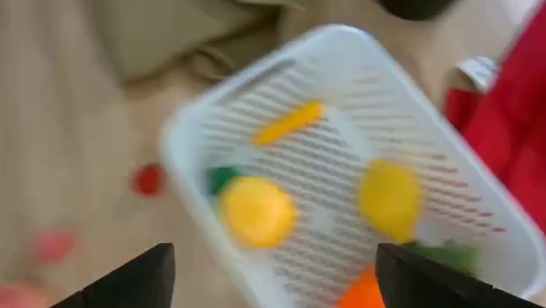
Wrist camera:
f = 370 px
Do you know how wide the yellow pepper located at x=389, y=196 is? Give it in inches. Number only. 2
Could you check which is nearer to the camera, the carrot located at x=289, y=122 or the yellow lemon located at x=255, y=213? yellow lemon
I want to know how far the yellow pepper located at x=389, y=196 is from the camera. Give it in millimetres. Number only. 253
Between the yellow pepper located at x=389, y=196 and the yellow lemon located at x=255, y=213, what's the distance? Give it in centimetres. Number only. 9
